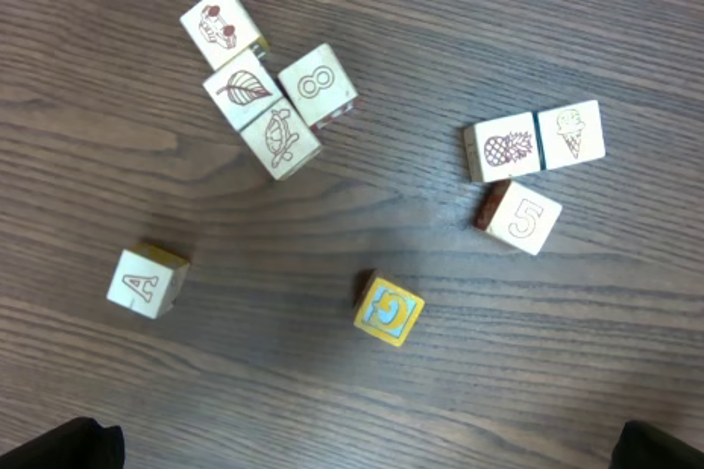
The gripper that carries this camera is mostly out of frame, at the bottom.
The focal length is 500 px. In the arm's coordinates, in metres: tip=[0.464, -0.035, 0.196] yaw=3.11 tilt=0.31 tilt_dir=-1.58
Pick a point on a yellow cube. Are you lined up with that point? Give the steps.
Yellow cube: at (392, 305)
Spot straight below the gripper: (349, 281)
Gap right in the image ≈ 0.023 m
Gap up in the image ≈ -0.008 m
Image right, in the arm's axes = (cos(yaw), sin(yaw)) = (cos(3.11), sin(3.11)) = (-1.000, 0.032)
Image up, in the arm's axes = (-sin(yaw), cos(yaw)) = (-0.032, -1.000)
Move = gap right × image right + gap up × image up = 0.023 × (-1.000, 0.032) + (-0.008) × (-0.032, -1.000) = (-0.023, 0.009) m
Target = tip + move = (0.464, -0.035) + (-0.023, 0.009) = (0.441, -0.026) m
Distance to move = √((-0.023)² + 0.009²) = 0.025 m
Lined up (within 0.02 m)? 0.025 ≥ 0.02, so no
